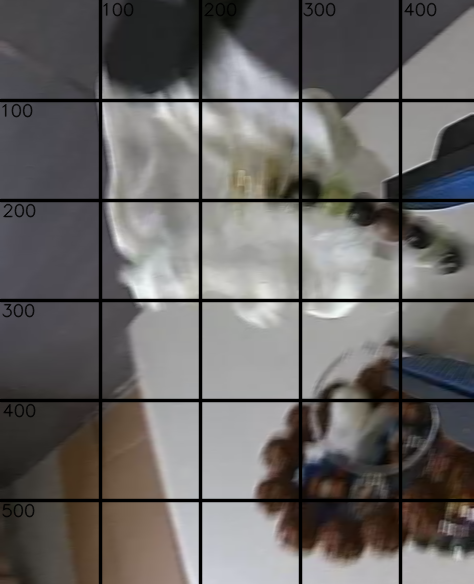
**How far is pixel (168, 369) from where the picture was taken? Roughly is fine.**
12 inches

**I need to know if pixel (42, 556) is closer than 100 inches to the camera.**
Yes

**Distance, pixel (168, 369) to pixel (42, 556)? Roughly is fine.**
50 inches

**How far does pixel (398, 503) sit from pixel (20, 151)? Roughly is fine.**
24 inches

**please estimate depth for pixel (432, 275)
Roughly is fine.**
8 inches

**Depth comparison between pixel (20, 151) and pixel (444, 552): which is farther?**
Pixel (20, 151)

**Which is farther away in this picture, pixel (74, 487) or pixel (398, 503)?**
Pixel (74, 487)

